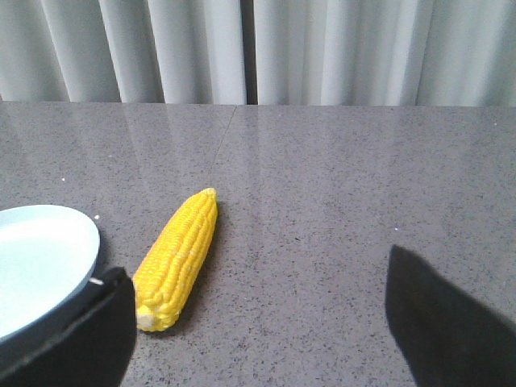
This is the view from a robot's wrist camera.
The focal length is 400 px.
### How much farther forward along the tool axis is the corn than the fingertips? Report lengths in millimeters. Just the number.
171

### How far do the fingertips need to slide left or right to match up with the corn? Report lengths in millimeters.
77 to the left

